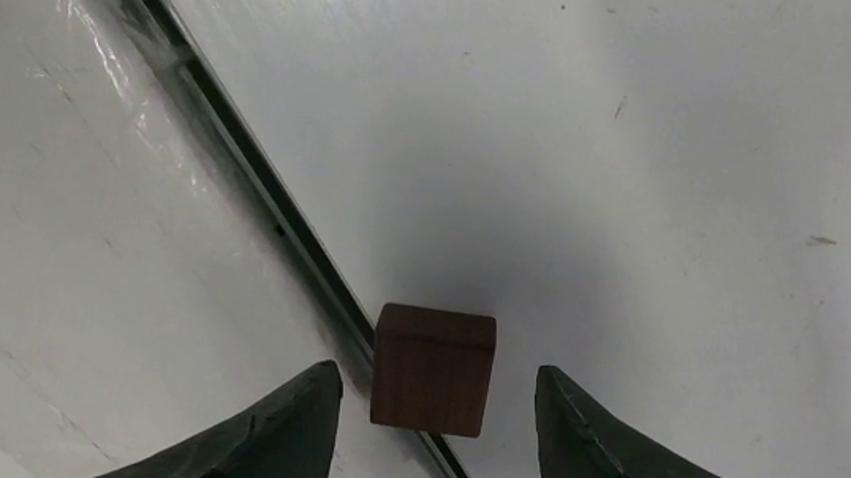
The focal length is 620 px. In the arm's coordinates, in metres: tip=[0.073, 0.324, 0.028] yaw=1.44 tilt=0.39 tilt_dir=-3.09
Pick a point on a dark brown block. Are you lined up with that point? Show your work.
Dark brown block: at (432, 353)
Going straight down, the gripper lands at: (436, 369)
Error right in the picture ≈ -0.001 m
Error up in the picture ≈ 0.004 m
Picture right, in the arm's axes = (cos(yaw), sin(yaw)) = (cos(1.44), sin(1.44)) = (0.130, 0.991)
Picture up, in the arm's axes = (-sin(yaw), cos(yaw)) = (-0.991, 0.130)
Move = error right × picture right + error up × picture up = -0.001 × (0.130, 0.991) + 0.004 × (-0.991, 0.130) = (-0.004, 0.000) m
Goal = tip + move = (0.073, 0.324) + (-0.004, 0.000) = (0.069, 0.324) m
Length of the move = √((-0.004)² + 0.000²) = 0.004 m
Lined up (within 0.02 m)? 0.004 < 0.02, so yes
